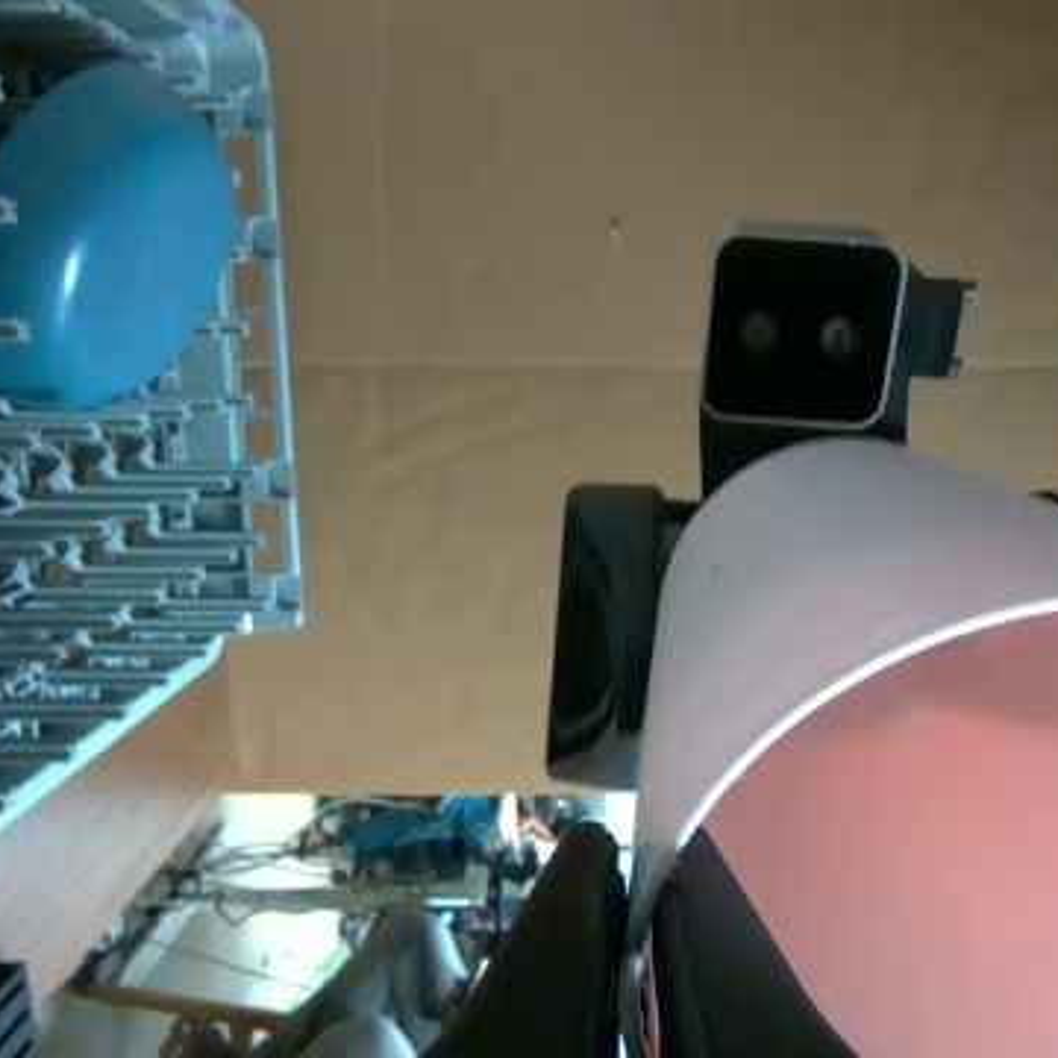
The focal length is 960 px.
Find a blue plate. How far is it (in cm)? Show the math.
Pixel: (104, 265)
Endpoints: (27, 404), (164, 85)
Apparent span = √((164 - 27)² + (404 - 85)²) = 347 px
True span ≈ 18.5 cm
Depth = focal length · true span / apparent span = 960 · 18.5 / 347 = 51.2 cm
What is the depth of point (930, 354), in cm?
21.9
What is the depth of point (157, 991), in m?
2.255
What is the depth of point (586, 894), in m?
0.076
